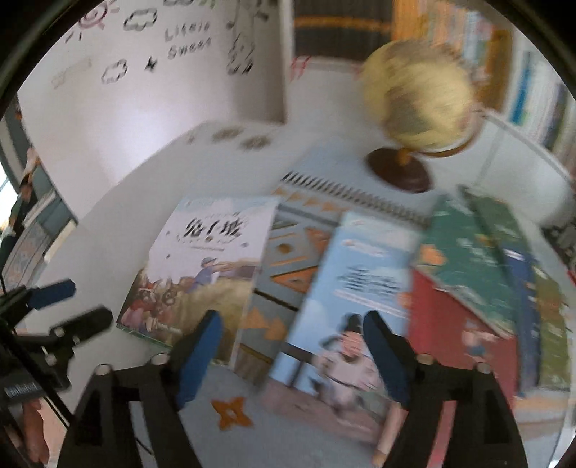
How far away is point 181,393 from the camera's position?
6.0cm

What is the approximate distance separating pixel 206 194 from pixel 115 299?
0.703 ft

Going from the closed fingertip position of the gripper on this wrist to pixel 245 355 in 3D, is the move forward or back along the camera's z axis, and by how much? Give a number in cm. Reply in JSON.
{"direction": "forward", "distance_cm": 5.6}

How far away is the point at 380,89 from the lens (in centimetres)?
21.8

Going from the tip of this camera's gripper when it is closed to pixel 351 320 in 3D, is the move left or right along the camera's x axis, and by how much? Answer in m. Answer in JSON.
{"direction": "right", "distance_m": 0.055}

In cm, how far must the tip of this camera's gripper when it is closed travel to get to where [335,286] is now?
9.6

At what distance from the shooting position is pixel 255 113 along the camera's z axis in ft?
6.400

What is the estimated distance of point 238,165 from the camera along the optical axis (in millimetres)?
385

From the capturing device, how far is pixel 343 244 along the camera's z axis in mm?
246

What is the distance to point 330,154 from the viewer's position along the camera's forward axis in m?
0.393

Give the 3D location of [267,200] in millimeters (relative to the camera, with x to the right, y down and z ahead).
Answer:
(-31, -70, 296)

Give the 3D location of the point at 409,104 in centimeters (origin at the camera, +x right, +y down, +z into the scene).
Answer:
(14.9, -18.5, 20.3)

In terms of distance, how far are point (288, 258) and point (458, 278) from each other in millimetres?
198

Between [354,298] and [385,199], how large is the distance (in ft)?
0.592

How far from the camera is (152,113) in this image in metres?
1.012

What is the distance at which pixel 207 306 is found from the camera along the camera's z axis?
0.209 metres

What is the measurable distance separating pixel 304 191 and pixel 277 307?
18.5 cm

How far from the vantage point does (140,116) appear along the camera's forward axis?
94.4 centimetres

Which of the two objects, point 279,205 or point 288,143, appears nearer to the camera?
point 279,205

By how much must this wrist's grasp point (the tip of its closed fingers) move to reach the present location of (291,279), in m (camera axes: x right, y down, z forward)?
(0.001, -0.008, 0.104)

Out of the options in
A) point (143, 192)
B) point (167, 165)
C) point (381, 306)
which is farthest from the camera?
point (167, 165)

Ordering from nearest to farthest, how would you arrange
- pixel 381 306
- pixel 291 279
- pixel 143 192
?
pixel 381 306 → pixel 291 279 → pixel 143 192

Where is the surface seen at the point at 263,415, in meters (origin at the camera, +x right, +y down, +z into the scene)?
(-0.023, 0.138, 0.150)

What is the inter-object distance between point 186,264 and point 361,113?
1.461ft

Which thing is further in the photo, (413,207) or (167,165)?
(167,165)

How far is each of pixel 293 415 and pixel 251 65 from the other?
7.797 feet

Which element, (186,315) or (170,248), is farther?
(170,248)
